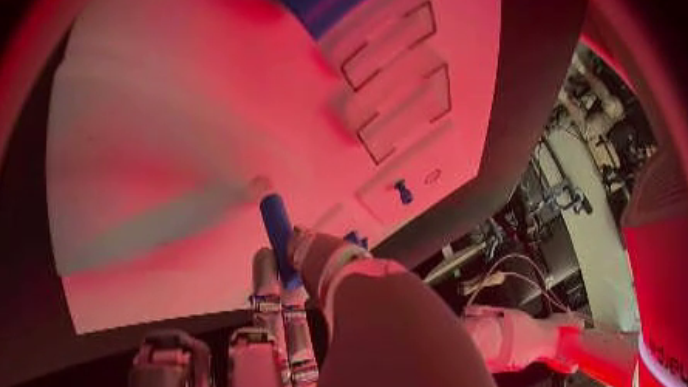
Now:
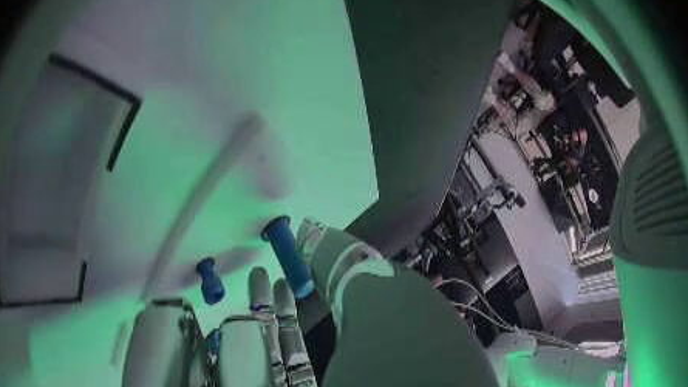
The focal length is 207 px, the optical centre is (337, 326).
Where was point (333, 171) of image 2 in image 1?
[463, 151]
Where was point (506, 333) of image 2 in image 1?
[559, 313]
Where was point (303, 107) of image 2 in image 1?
[466, 119]
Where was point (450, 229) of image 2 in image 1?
[518, 219]
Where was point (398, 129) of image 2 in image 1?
[497, 134]
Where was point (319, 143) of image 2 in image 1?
[464, 135]
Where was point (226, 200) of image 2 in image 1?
[425, 150]
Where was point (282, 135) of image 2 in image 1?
[454, 128]
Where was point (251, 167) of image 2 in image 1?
[439, 139]
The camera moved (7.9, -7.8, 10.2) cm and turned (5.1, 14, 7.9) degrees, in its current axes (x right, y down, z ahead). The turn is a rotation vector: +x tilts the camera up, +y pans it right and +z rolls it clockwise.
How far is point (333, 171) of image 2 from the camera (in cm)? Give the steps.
In image 1: (463, 151)
Lens distortion: too large to triangulate
Depth ≈ 12.8 cm
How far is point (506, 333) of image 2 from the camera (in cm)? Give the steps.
In image 1: (559, 313)
Lens distortion: too large to triangulate
Depth ≈ 40.0 cm
